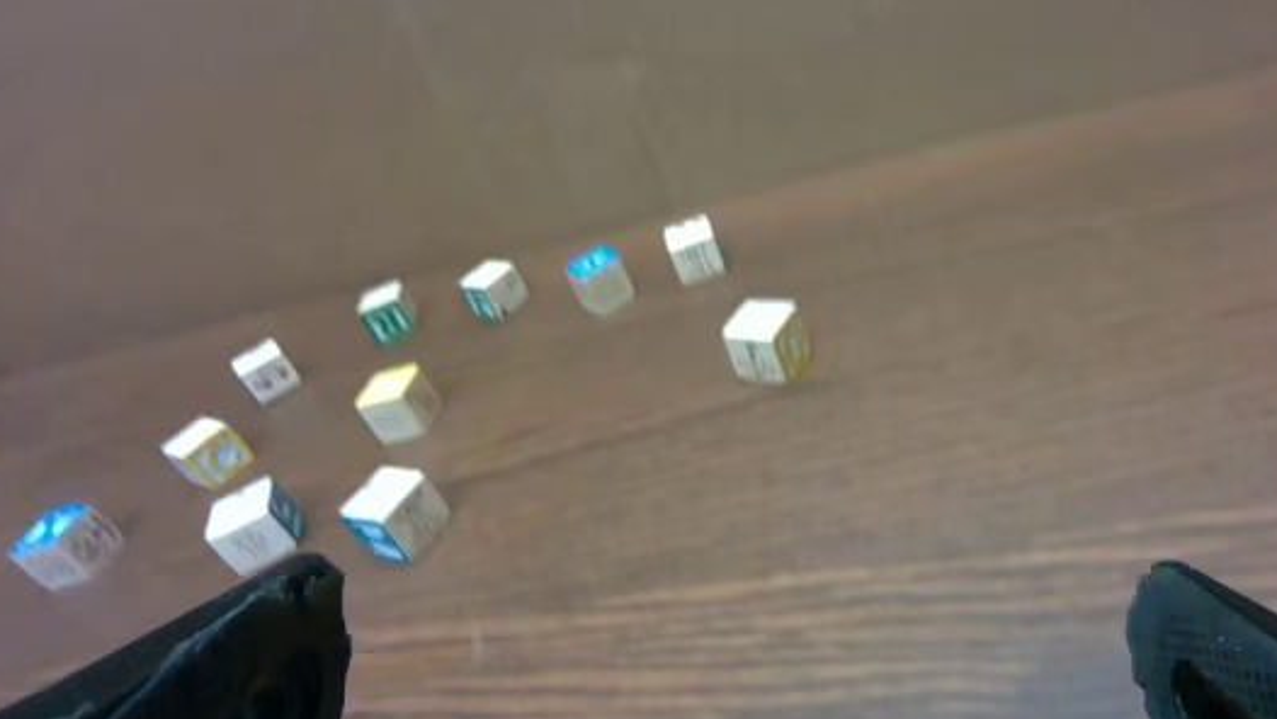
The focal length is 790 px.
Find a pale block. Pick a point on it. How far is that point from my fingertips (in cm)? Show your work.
Where the fingertips would meet: at (753, 599), depth ≈ 9.5 cm
Pale block: at (392, 511), depth ≈ 35.8 cm
Forward = object depth - fingertip depth = 35.8 - 9.5 = 26.3 cm
Right of the fingertips ≈ -16.6 cm
Down from the fingertips ≈ 5.7 cm
Total distance = √(forward² + right² + down²) = √(26.3² + (-16.6)² + 5.7²) = 31.6 cm
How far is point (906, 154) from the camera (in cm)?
58.6
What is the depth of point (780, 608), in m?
0.28
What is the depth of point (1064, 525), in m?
0.28
